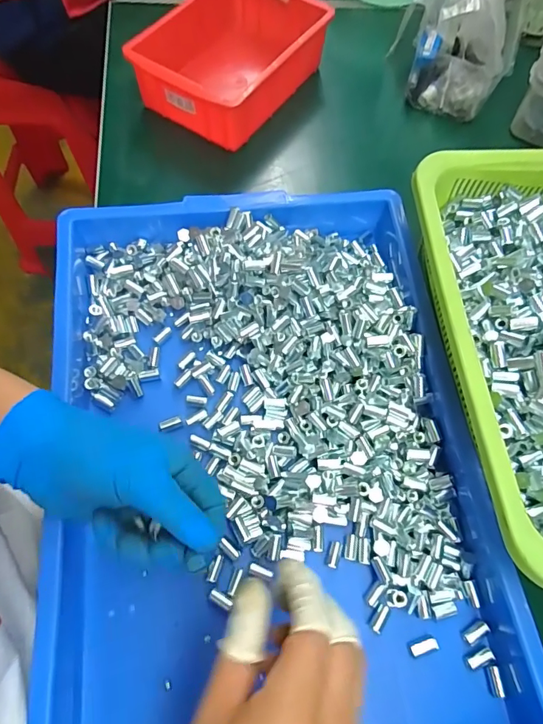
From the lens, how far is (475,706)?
0.281 meters

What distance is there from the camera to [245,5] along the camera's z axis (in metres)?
0.507

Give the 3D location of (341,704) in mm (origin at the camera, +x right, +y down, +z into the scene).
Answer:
(31, 153, 199)

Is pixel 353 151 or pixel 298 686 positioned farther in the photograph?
pixel 353 151

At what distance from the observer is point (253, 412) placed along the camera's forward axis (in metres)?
0.346

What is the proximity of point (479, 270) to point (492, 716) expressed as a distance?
299 mm

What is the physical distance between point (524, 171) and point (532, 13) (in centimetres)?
33.7

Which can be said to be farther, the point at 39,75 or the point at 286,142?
the point at 39,75

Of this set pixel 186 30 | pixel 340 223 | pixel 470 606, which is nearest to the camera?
pixel 470 606

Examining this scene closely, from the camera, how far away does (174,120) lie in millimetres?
471

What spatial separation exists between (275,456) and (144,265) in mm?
194

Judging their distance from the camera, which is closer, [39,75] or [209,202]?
[209,202]

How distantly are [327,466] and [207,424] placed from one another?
0.312 ft

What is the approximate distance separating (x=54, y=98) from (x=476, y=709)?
1095 mm

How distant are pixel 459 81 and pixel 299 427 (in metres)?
0.415

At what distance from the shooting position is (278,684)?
18.8cm

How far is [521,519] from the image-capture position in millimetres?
246

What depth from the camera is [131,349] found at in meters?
0.362

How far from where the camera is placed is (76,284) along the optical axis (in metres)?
0.375

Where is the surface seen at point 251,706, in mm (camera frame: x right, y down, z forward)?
(-8, 144, 188)

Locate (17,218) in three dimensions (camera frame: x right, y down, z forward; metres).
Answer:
(-0.653, -0.370, 1.162)

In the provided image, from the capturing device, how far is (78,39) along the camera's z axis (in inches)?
30.45

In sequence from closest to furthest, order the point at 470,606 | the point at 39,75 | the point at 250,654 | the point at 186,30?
the point at 250,654 → the point at 470,606 → the point at 186,30 → the point at 39,75
